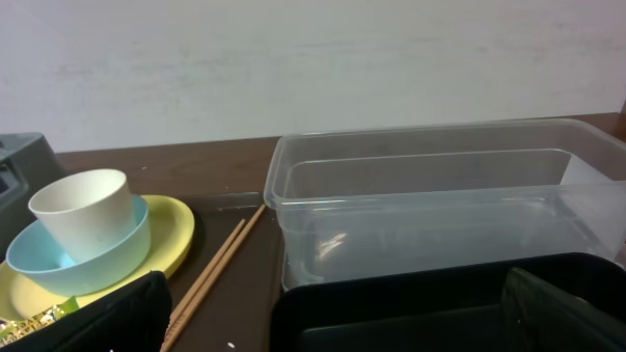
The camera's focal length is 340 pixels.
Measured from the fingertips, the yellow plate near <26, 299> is 0.36 m away.
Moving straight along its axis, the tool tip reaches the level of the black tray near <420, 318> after 0.12 m.
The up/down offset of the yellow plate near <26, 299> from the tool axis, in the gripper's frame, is 0.16 m down.
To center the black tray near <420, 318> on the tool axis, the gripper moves 0.07 m to the right and 0.14 m down.
